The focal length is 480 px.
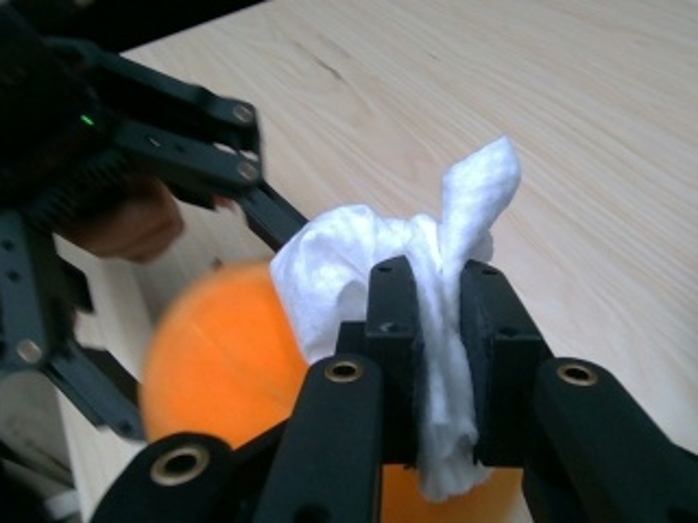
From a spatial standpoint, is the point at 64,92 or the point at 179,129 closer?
the point at 64,92

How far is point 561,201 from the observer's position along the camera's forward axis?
0.284m

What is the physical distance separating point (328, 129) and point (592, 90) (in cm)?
20.5

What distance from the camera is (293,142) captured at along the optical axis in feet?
1.185

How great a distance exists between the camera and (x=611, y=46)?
383mm

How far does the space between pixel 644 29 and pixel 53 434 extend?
0.560 metres

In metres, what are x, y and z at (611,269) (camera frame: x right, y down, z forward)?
(0.143, 0.004, 0.247)

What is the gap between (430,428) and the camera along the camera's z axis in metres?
0.078

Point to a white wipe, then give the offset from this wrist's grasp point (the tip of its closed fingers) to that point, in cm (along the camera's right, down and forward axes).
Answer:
[446, 319], offset (0.2, 0.5, -1.9)

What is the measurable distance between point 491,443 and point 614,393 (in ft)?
0.074

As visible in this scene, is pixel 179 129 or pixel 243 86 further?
pixel 243 86

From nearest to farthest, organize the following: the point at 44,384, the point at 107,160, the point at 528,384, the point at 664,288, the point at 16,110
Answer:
1. the point at 528,384
2. the point at 16,110
3. the point at 107,160
4. the point at 664,288
5. the point at 44,384

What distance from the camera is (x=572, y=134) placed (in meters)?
0.321

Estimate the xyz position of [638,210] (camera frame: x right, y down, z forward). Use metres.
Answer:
(0.172, -0.031, 0.269)

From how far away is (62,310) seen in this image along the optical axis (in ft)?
0.494

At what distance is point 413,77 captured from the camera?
39.6cm

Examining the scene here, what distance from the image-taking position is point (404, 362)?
2.86 inches

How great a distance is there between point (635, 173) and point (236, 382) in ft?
0.944
